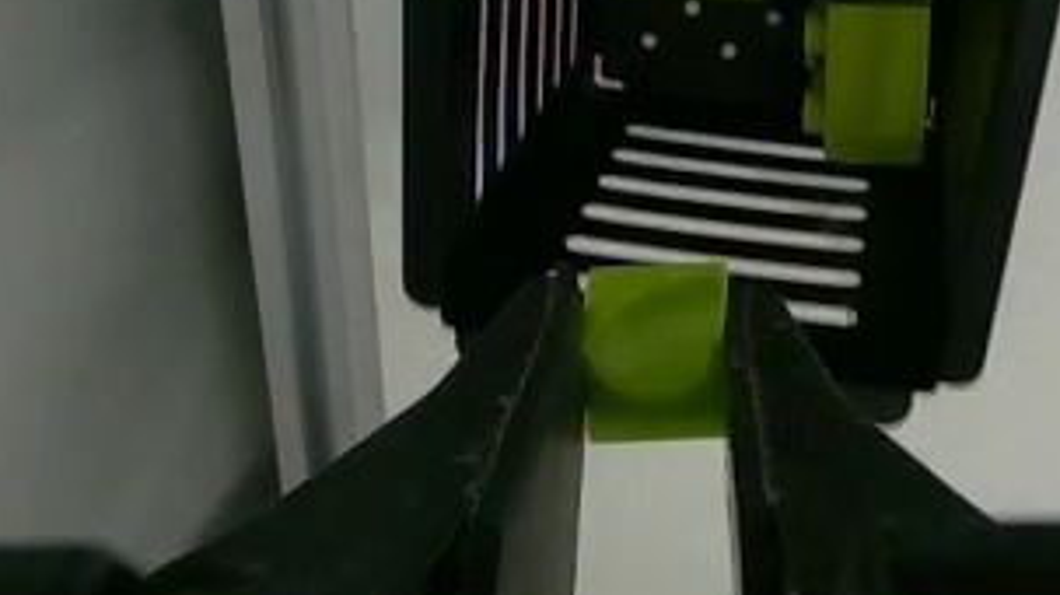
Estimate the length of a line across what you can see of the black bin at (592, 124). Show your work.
Actual span ≈ 8.6 cm
Edge pixels: (406, 64), (1038, 114)
Span in pixels = √((1038 − 406)² + (114 − 64)²) = 634 px
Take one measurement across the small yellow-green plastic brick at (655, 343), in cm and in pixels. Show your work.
Actual span ≈ 1.7 cm
Edge pixels: (655, 267), (655, 439)
Span in pixels = 439 − 267 = 172 px
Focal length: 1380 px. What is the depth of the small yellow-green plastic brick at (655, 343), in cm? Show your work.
Distance = focal length × actual span ÷ span in pixels = 1380 × 1.7 ÷ 172 = 13.6 cm
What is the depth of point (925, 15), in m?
0.252
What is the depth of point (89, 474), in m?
0.376
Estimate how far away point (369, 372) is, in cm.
34.8
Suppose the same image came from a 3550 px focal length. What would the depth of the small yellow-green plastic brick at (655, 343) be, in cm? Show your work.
Distance = focal length × actual span ÷ span in pixels = 3550 × 1.7 ÷ 172 = 35.1 cm
